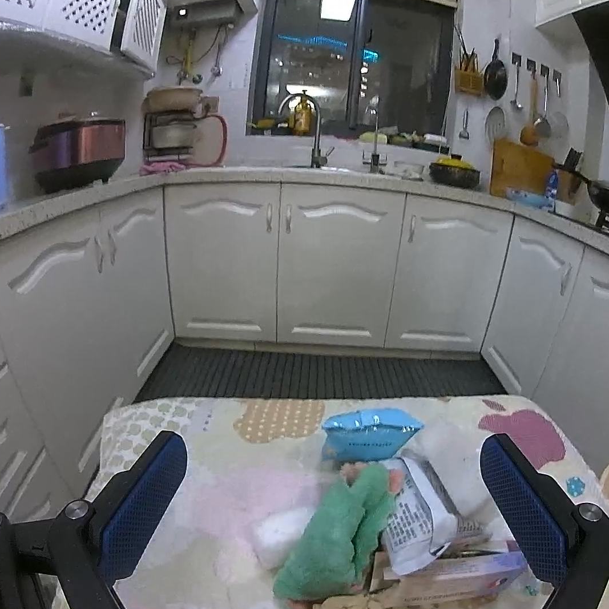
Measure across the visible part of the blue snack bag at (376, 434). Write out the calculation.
Actual size: about 7.5 cm
Endpoints: (325, 434), (414, 434)
Size in the image = 414 - 325 = 89 px
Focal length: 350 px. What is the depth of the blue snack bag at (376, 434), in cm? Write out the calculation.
Depth = focal length * actual size / size in the image = 350 * 7.5 / 89 = 29.5 cm
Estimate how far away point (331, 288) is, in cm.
135.8
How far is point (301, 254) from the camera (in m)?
1.285
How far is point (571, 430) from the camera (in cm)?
86.6
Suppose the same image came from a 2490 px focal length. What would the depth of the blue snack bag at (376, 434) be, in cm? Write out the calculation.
Depth = focal length * actual size / size in the image = 2490 * 7.5 / 89 = 209.8 cm
